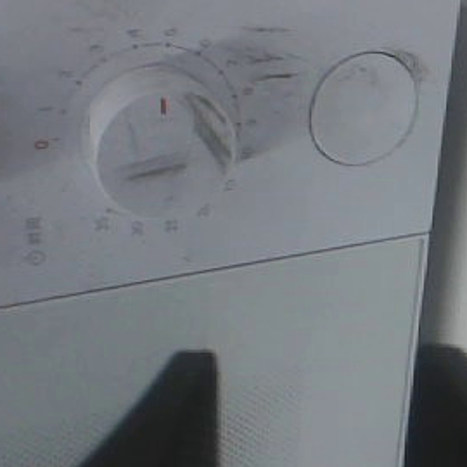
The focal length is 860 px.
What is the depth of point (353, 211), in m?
0.27
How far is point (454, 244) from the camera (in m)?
0.30
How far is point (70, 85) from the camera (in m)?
0.22
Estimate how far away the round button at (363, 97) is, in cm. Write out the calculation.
Real size ≈ 3.3 cm
Opposite edges: (363, 54), (363, 163)
Size in pixels = 163 - 54 = 109 px
Distance = focal length · real size / size in pixels = 860 · 3.3 / 109 = 26.0 cm
